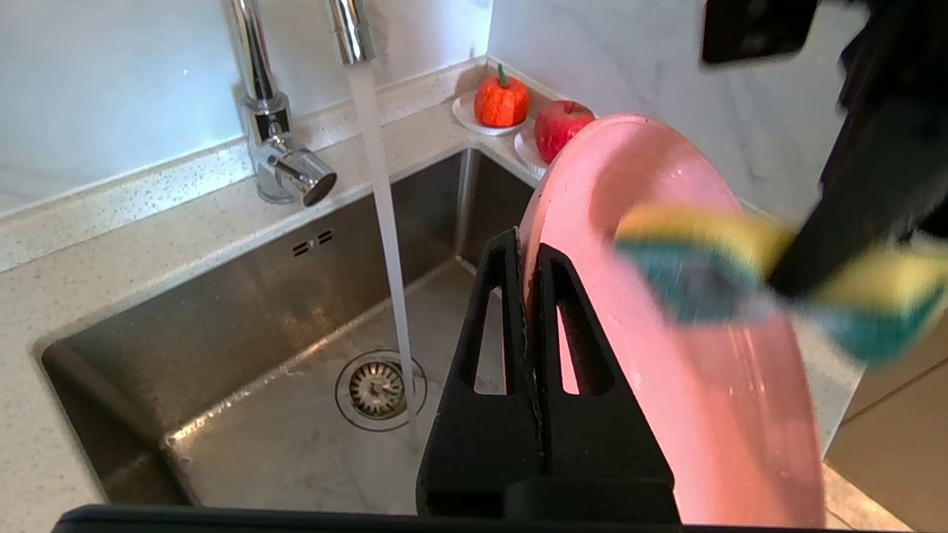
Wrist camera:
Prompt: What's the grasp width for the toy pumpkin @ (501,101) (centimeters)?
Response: 7.6

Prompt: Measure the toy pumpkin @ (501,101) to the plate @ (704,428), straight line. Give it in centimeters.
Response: 52.8

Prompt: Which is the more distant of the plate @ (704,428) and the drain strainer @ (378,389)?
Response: drain strainer

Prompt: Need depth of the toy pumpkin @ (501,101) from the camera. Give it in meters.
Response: 0.645

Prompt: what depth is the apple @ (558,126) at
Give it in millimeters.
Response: 586

